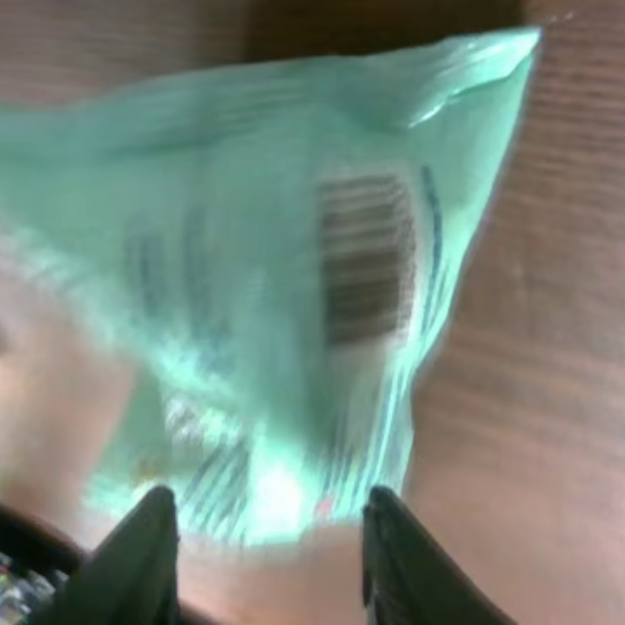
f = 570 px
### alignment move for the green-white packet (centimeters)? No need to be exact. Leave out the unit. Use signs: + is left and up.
0, 5

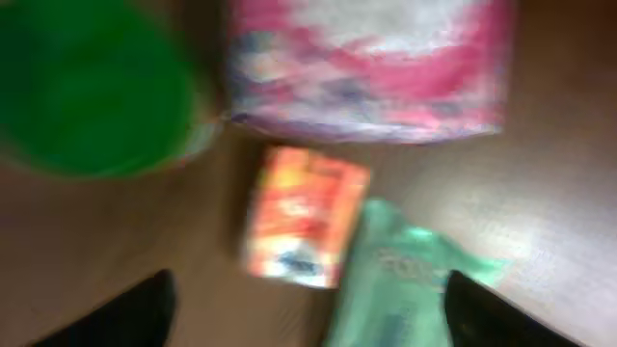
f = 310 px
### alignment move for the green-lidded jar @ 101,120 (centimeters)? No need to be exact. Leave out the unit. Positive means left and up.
7, 4

